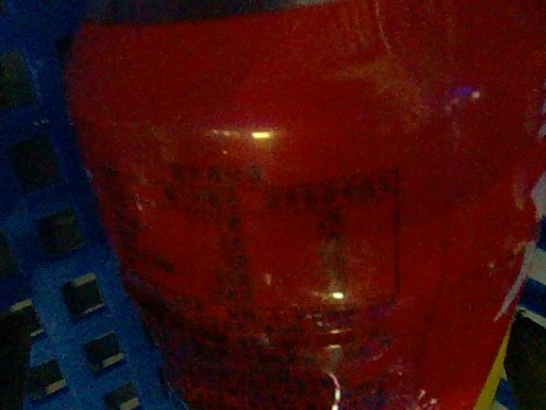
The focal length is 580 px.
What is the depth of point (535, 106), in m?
0.063
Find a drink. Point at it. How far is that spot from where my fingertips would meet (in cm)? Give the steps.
Where the fingertips would meet: pixel (260, 337), depth: about 10.0 cm
Drink: pixel (315, 215), depth: about 6.1 cm
Forward = object depth - fingertip depth = 6.1 - 10.0 = -3.9 cm
Right of the fingertips: about 0.3 cm
Down from the fingertips: about -2.2 cm
Straight-line distance = sqrt(forward^2 + right^2 + down^2) = sqrt((-3.9)^2 + 0.3^2 + (-2.2)^2) = 4.5 cm
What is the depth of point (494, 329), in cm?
7.7
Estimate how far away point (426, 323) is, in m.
0.069
